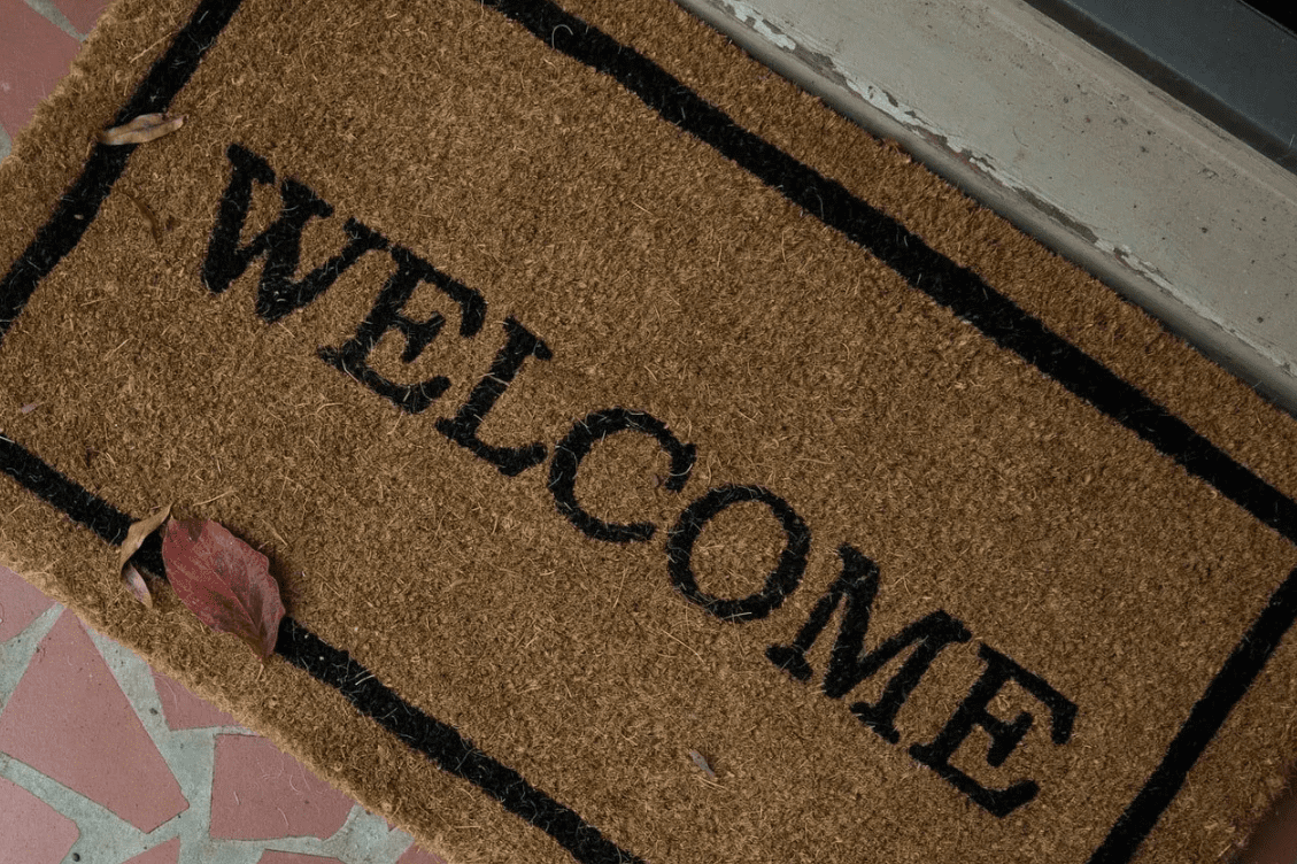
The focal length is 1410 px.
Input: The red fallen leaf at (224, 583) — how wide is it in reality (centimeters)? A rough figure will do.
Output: roughly 5 cm
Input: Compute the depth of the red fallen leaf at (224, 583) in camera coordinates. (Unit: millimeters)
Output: That's 753 mm.
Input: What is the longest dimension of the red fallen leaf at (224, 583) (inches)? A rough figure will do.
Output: Probably 4 in.
